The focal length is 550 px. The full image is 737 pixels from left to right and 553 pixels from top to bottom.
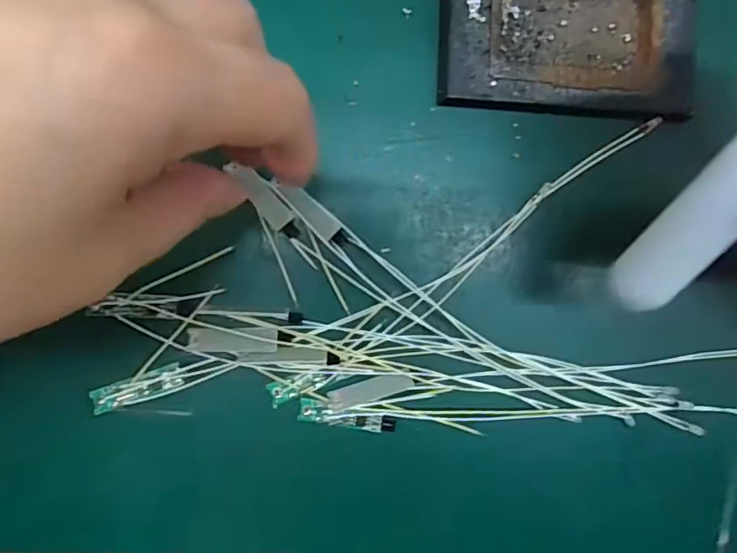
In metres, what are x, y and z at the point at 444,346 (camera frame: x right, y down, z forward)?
(0.029, 0.026, 0.212)

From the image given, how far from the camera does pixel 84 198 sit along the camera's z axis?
93 millimetres

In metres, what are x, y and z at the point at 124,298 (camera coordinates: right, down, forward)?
(-0.088, 0.007, 0.201)

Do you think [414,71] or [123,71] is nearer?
[123,71]

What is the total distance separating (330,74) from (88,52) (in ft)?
0.43

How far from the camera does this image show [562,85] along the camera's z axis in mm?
205

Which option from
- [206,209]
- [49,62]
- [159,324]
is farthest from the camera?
[159,324]

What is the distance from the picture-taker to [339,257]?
20.9cm

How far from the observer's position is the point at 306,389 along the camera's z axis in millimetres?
210

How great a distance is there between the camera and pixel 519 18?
211 millimetres

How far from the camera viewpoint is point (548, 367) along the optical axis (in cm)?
21.7

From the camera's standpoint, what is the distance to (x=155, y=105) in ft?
0.31

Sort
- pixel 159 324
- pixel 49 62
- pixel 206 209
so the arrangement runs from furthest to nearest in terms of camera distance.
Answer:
pixel 159 324
pixel 206 209
pixel 49 62

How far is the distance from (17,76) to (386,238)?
144 millimetres

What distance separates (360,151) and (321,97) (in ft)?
0.08

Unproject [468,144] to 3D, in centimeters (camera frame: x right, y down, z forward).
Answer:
(4.0, -5.3, 21.6)

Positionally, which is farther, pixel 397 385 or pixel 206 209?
pixel 397 385

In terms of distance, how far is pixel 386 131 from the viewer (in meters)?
0.21

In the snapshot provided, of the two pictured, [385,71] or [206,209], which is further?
[385,71]

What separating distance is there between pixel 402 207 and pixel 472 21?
0.247 ft

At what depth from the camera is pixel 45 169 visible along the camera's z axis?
8.7 centimetres

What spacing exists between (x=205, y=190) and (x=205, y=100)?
4.5 centimetres

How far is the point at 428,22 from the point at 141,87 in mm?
151
